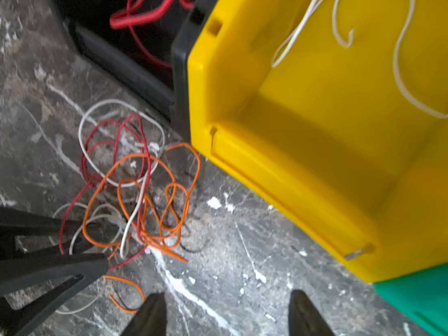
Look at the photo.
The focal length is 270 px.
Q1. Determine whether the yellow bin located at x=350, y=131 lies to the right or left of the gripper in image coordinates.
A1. right

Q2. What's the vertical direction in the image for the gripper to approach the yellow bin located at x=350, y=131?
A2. up

